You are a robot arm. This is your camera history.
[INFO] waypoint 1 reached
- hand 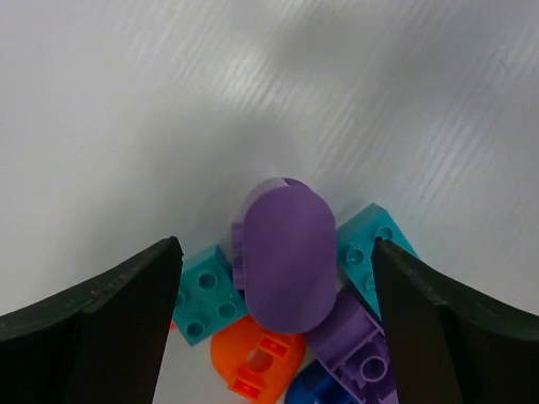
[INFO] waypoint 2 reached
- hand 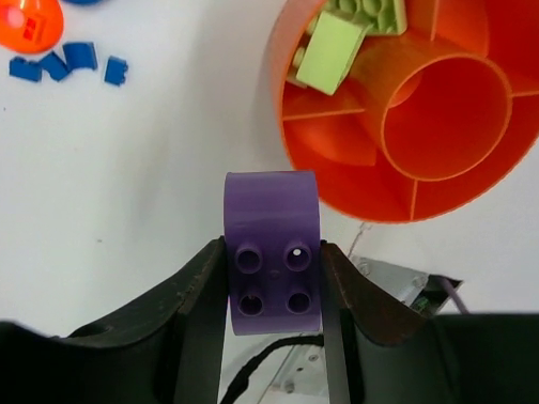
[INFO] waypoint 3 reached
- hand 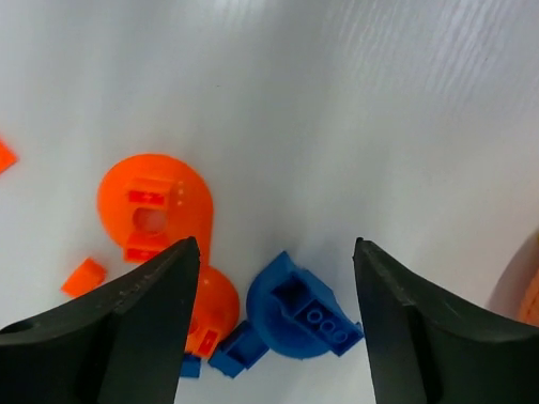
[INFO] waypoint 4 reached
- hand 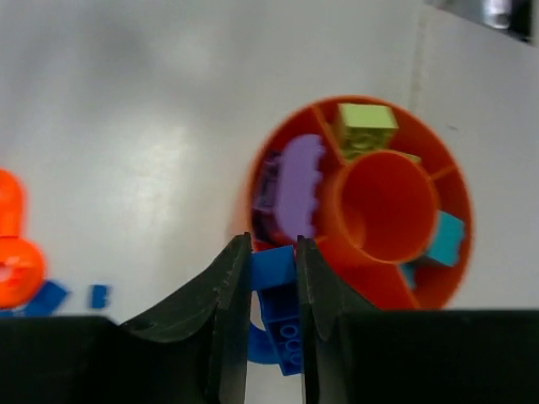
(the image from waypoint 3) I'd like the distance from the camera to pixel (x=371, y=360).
12.0cm

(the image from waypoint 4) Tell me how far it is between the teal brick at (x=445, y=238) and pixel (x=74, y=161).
25.9cm

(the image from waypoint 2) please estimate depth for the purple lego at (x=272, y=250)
14.3cm

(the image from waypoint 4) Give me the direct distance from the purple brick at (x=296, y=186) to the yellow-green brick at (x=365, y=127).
5.9cm

